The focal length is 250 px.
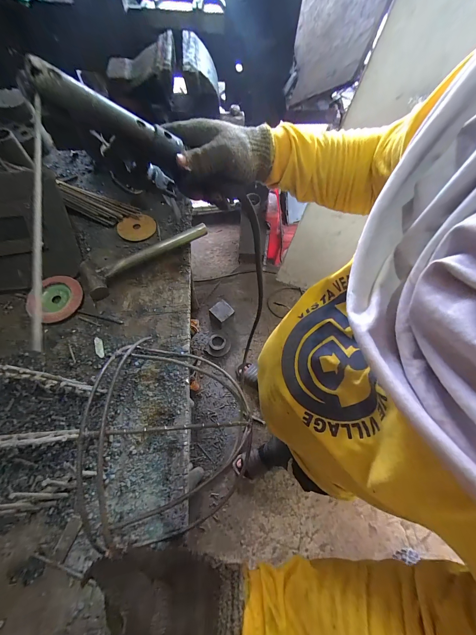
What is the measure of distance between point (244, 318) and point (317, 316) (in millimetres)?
1096

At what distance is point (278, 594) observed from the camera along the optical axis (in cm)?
24.8

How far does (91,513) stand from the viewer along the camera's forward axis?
0.32 metres

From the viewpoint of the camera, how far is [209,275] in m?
1.48

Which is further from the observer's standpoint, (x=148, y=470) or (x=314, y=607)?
(x=148, y=470)

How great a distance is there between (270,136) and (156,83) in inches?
9.98

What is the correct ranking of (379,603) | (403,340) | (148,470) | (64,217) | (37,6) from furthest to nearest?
1. (37,6)
2. (64,217)
3. (148,470)
4. (379,603)
5. (403,340)

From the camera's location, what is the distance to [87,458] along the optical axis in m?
0.34

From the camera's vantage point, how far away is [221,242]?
1544mm

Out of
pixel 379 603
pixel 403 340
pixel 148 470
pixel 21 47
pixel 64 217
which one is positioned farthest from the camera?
pixel 21 47

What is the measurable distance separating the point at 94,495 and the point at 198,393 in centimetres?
88.2

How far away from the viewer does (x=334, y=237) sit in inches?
48.22

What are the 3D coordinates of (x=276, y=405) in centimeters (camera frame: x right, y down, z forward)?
(5.1, 11.6, 33.6)

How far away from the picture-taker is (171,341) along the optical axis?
1.395ft

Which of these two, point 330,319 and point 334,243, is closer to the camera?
point 330,319

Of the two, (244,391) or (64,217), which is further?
(244,391)

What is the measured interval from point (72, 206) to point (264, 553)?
4.238 ft

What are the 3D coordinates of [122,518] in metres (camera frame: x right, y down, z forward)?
(-0.143, 0.248, 0.314)

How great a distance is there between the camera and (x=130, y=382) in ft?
1.29

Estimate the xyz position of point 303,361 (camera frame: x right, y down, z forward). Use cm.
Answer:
(7.6, 5.1, 29.7)

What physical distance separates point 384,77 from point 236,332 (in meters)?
1.08

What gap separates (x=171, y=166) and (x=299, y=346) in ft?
0.84

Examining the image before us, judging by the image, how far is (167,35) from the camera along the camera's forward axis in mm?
415
